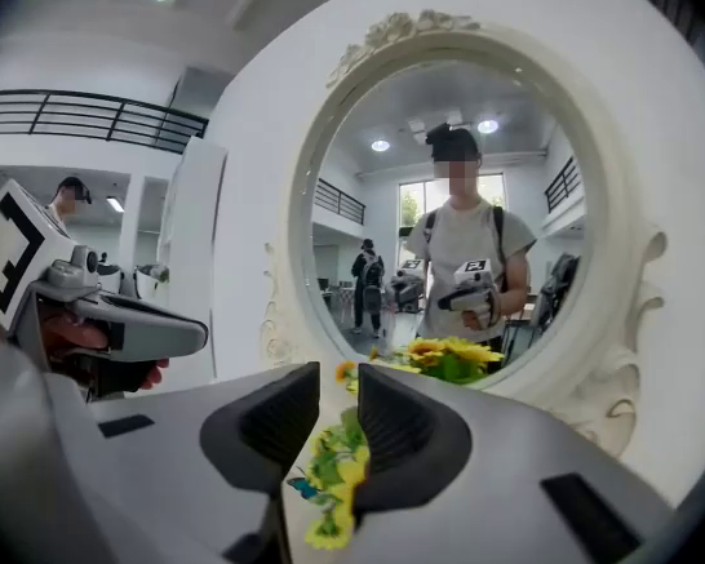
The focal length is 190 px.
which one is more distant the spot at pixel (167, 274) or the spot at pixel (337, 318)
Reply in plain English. Farther: the spot at pixel (167, 274)
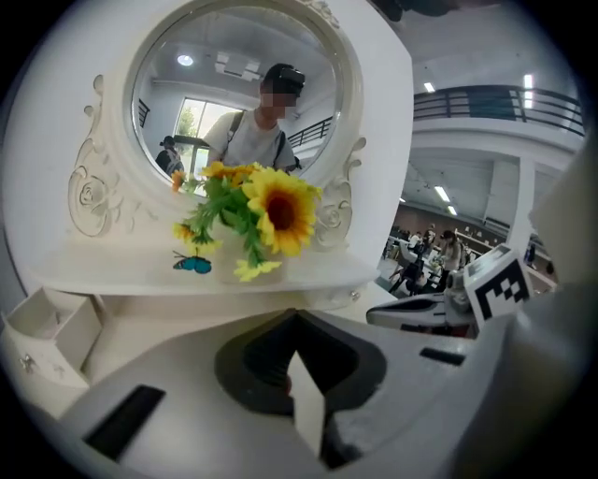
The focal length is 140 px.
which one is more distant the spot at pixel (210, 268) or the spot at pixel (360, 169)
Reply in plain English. Farther: the spot at pixel (360, 169)
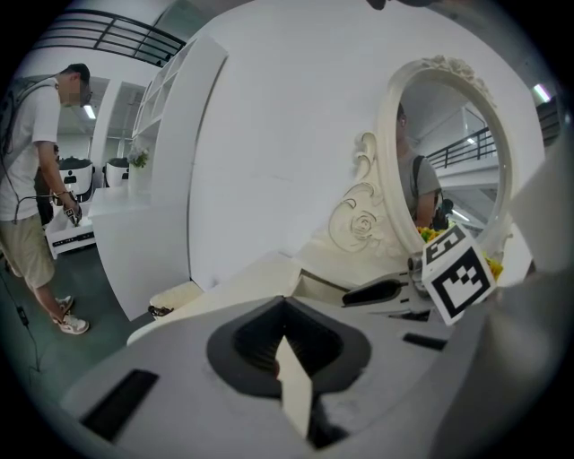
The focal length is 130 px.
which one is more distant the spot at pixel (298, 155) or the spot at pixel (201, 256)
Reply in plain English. Farther: the spot at pixel (201, 256)
